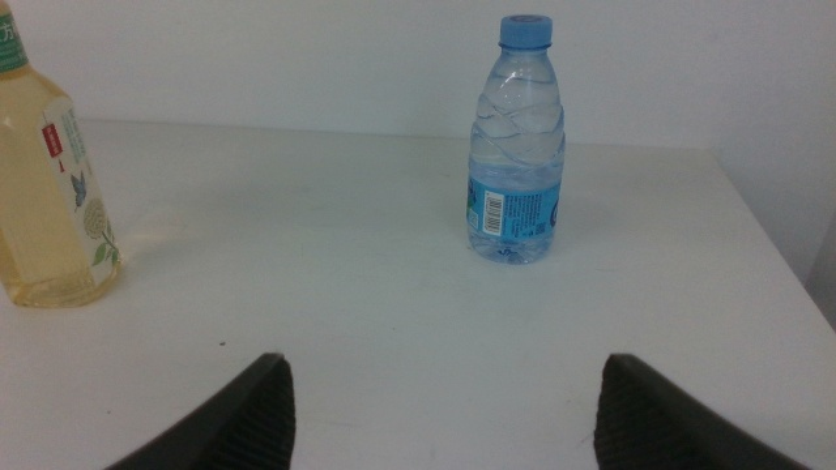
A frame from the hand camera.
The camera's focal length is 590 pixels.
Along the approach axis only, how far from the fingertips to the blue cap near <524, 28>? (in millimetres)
268
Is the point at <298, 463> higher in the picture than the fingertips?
No
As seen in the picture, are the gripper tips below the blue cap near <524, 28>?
Yes
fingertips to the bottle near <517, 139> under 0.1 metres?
No
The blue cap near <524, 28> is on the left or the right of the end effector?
right
